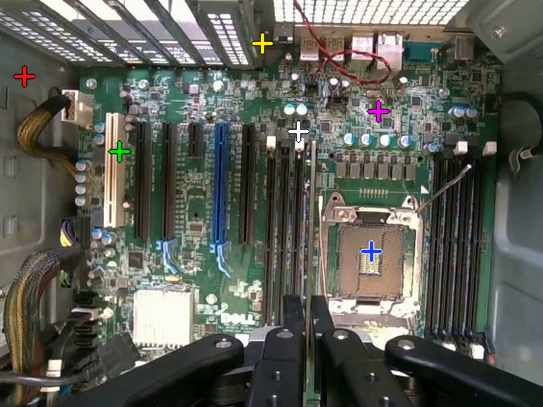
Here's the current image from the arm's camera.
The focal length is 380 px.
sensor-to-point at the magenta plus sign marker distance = 283 millimetres
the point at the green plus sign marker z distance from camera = 284 millimetres
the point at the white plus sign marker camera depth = 288 millimetres
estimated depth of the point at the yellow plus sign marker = 270 millimetres
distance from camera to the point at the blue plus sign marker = 287 millimetres
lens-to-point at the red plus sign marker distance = 248 millimetres
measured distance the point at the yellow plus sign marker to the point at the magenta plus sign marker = 100 millimetres
